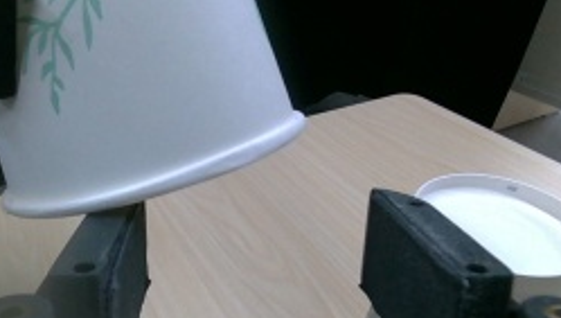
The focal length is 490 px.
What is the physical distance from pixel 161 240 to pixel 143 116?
34.1cm

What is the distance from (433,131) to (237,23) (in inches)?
21.41

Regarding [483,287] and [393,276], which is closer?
[483,287]

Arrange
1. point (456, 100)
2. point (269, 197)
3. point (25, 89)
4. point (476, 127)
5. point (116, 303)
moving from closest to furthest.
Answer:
point (116, 303) → point (25, 89) → point (269, 197) → point (476, 127) → point (456, 100)

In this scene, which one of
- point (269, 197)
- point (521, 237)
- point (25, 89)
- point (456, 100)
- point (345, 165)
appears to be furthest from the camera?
point (456, 100)

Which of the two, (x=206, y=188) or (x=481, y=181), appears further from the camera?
(x=206, y=188)

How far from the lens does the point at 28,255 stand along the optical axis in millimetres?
390

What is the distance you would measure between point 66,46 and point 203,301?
298 millimetres

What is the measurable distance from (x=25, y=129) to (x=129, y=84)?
25 millimetres

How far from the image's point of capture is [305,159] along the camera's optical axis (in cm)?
55.0

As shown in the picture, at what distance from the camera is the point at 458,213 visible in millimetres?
164

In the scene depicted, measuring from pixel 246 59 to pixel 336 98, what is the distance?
1.25 metres

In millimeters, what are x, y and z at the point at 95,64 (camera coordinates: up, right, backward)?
(18, -36, -92)

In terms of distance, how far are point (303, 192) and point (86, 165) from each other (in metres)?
0.40

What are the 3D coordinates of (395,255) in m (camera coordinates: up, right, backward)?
(-0.018, 0.021, -0.094)

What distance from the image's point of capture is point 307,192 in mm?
492

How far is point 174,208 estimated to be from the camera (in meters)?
0.46

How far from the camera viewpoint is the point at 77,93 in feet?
0.31

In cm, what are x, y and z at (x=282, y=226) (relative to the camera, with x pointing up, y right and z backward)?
(-6.1, 0.1, -44.2)

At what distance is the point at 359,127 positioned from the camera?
619mm

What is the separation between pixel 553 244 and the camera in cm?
15.5

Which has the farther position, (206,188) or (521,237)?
(206,188)

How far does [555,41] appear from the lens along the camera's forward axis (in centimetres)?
183.3
